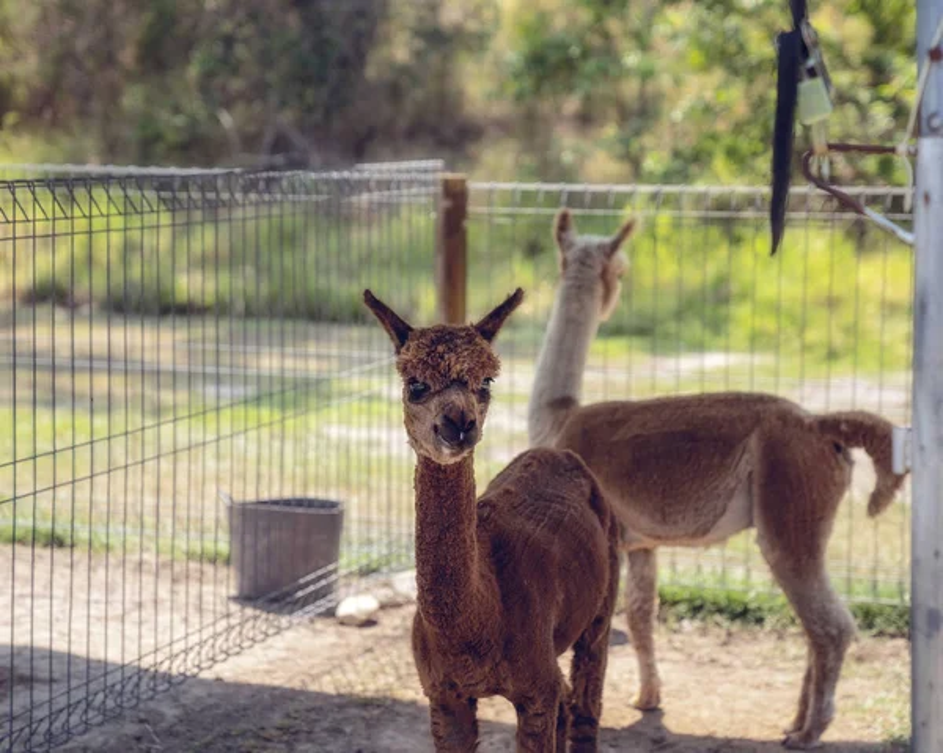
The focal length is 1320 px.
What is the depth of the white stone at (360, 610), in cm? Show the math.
Edges: (335, 610), (379, 610)
True size ≈ 21.6 cm
Size in the image = 379 − 335 = 44 px
Depth = focal length × true size ÷ size in the image = 1320 × 21.6 ÷ 44 = 648.0 cm
